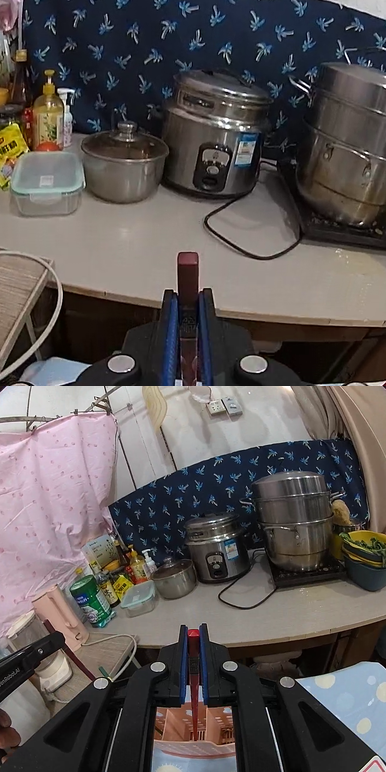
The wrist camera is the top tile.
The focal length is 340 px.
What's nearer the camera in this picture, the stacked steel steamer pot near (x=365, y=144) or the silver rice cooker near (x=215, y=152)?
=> The stacked steel steamer pot.
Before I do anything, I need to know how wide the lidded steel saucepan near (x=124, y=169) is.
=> 17.5 centimeters.
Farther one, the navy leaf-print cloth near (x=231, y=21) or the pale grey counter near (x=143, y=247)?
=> The navy leaf-print cloth.
